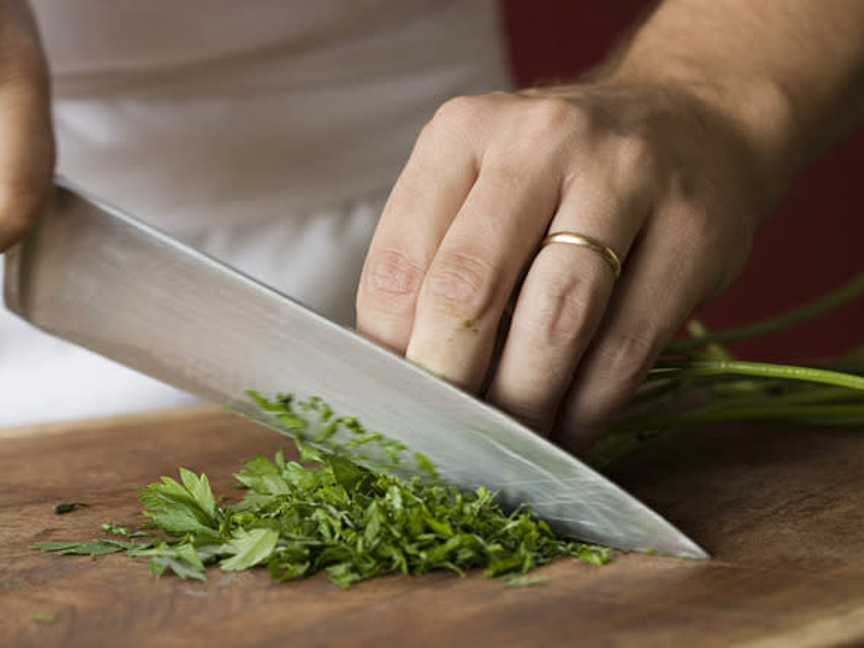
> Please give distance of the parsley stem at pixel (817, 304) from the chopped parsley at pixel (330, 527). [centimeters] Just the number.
22.7
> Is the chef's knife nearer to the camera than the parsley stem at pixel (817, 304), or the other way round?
chef's knife
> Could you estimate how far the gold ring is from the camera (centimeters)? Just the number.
43.0
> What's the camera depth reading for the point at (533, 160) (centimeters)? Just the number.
43.3
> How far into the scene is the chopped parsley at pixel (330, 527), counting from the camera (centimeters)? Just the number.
42.3
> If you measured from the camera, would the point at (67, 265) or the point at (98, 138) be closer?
point at (67, 265)
